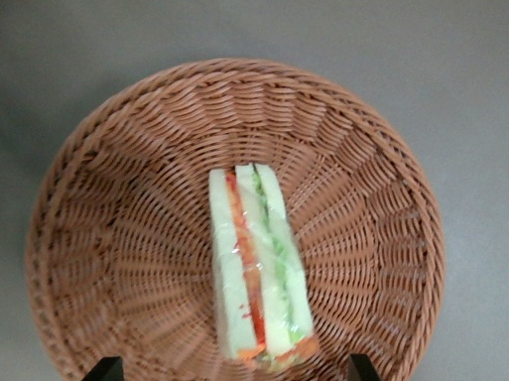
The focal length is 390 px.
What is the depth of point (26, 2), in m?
0.286
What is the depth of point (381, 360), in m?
0.299
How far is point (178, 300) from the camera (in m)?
0.306
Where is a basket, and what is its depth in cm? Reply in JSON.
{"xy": [120, 244], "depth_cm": 30.1}
